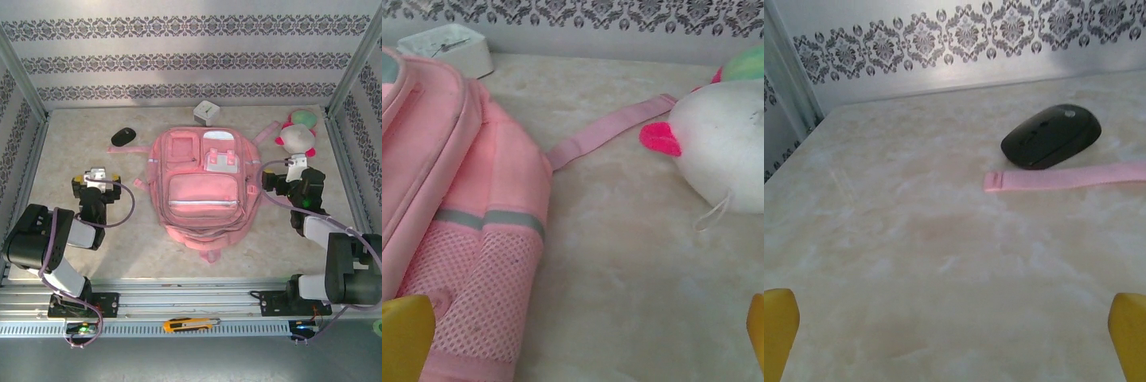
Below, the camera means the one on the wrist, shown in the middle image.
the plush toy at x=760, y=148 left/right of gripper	right
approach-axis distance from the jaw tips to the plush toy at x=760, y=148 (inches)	5
